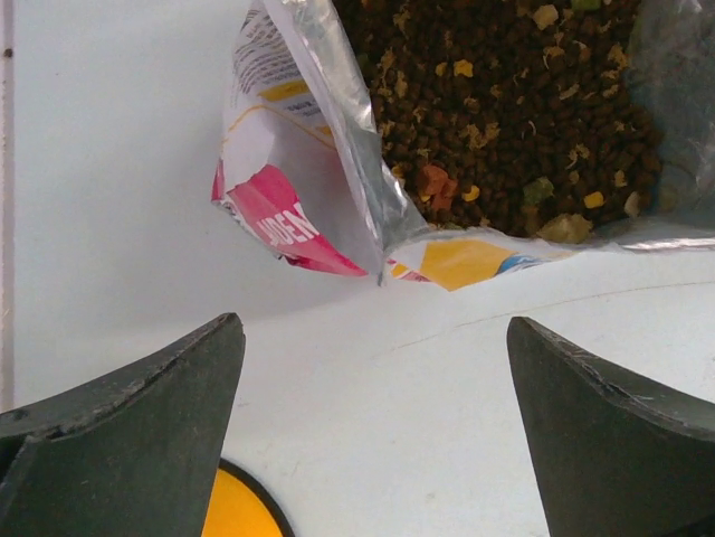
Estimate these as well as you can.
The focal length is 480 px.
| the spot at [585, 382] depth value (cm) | 9.0 |
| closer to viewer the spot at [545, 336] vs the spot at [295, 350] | spot at [545, 336] |
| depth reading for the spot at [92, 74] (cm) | 49.8 |
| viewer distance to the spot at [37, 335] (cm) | 47.0 |
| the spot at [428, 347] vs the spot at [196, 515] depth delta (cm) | 25.4 |
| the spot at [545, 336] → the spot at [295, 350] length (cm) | 29.4 |
